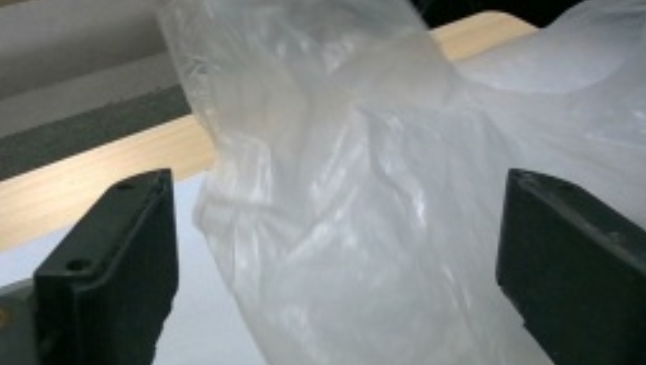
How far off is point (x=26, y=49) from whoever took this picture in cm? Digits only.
185.8
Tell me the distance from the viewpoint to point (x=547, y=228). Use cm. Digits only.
9.0
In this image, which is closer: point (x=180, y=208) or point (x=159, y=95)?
point (x=180, y=208)
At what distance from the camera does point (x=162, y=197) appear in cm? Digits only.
9.2
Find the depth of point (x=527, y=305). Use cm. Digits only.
9.8
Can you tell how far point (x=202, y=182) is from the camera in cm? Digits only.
39.6
